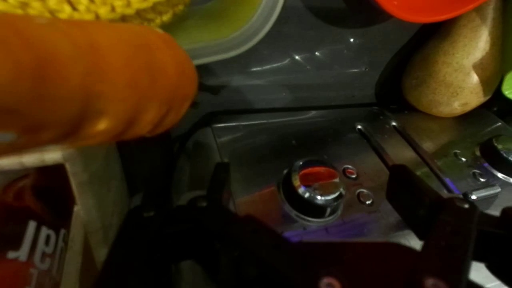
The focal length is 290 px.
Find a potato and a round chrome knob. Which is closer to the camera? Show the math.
Potato: pixel (448, 72), depth ≈ 21.6 cm
Round chrome knob: pixel (315, 185), depth ≈ 15.8 cm
Comparison: 15.8 < 21.6
Answer: round chrome knob
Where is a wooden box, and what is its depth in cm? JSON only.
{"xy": [95, 199], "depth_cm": 14.2}
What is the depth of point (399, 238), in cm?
16.2
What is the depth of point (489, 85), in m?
0.22
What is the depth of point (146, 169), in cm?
25.4
